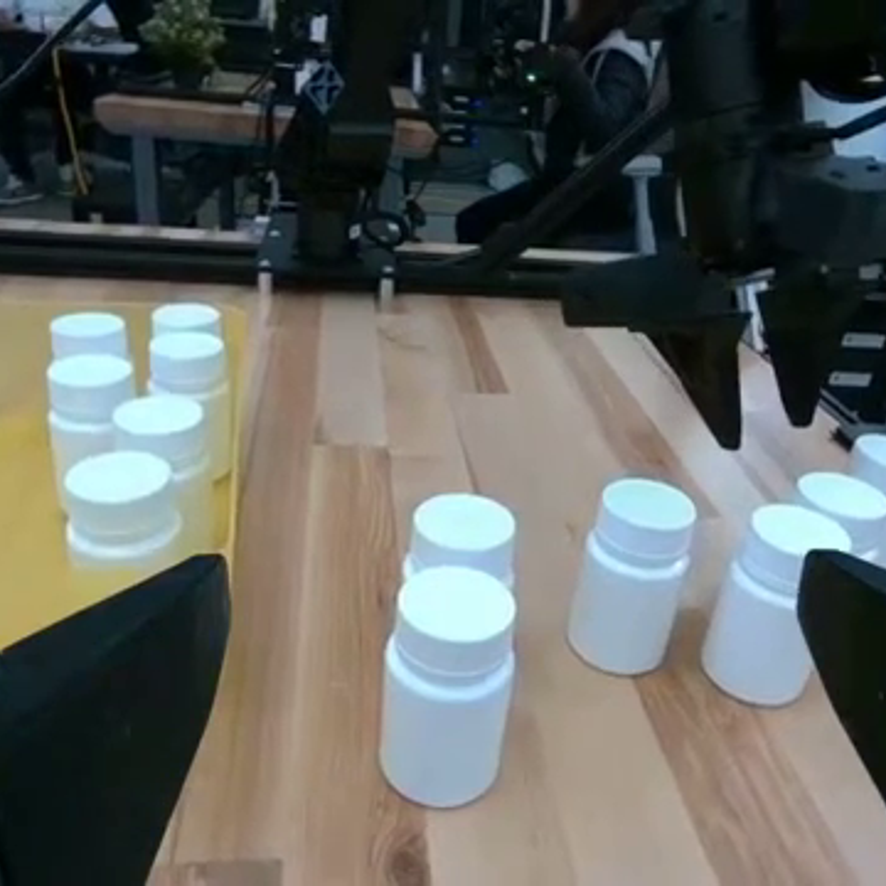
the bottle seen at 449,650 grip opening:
3.8 centimetres
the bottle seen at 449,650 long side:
7.9 centimetres
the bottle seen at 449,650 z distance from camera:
22.6 centimetres
